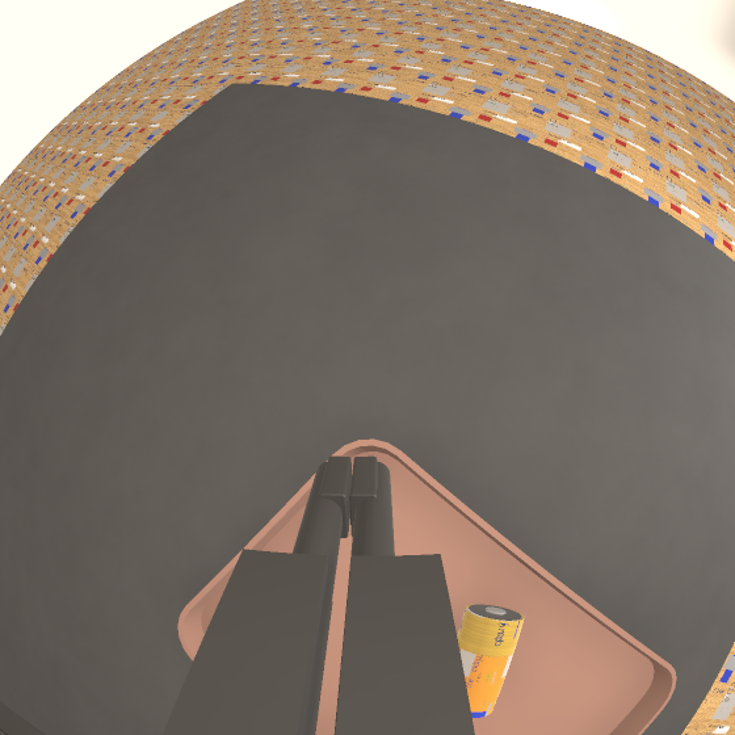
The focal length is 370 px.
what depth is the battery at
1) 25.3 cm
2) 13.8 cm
2) 13.8 cm
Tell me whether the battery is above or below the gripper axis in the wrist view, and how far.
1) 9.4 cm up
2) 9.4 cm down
2) 9.4 cm down
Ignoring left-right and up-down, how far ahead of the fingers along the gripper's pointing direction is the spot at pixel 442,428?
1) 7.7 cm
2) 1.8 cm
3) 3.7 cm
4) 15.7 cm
1) 7.7 cm
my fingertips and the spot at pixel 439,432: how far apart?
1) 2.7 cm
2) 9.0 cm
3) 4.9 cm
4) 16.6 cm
2) 9.0 cm
